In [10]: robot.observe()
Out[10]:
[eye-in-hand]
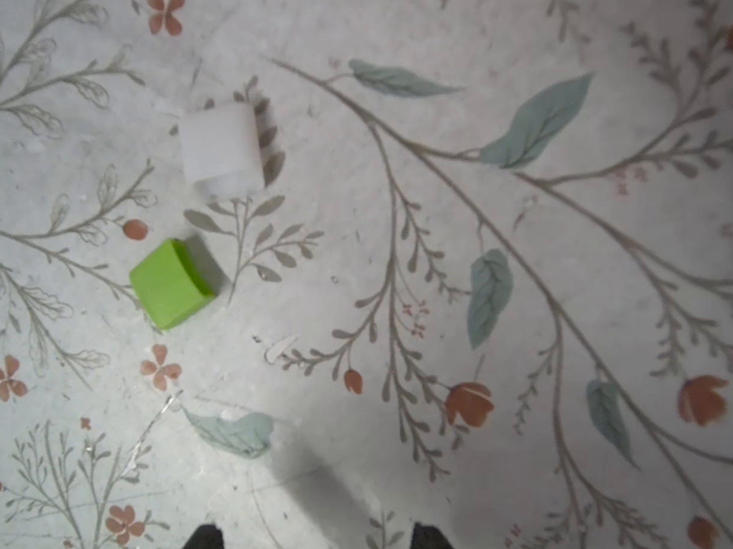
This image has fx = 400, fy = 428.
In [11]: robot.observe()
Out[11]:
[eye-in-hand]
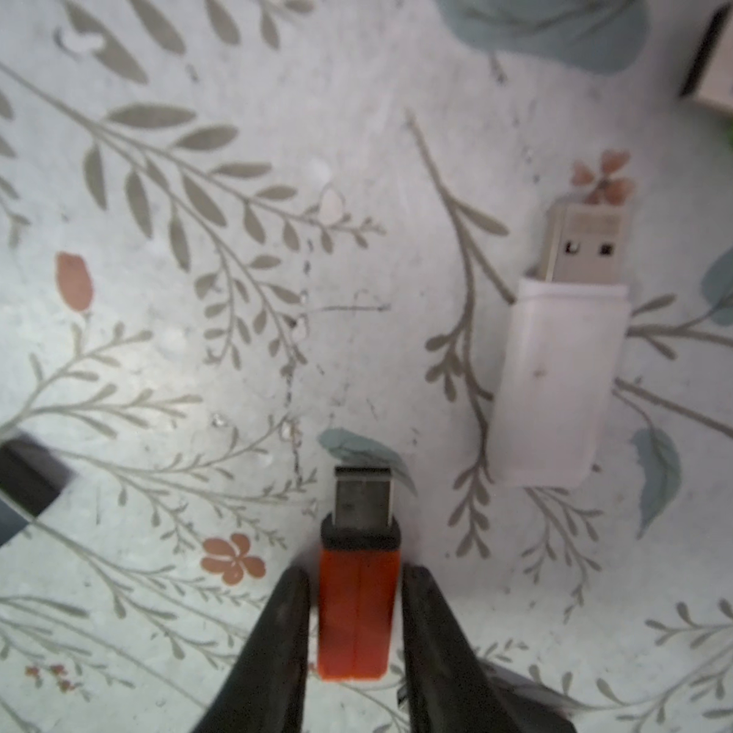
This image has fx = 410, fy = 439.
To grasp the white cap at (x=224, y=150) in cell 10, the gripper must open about 21 mm.
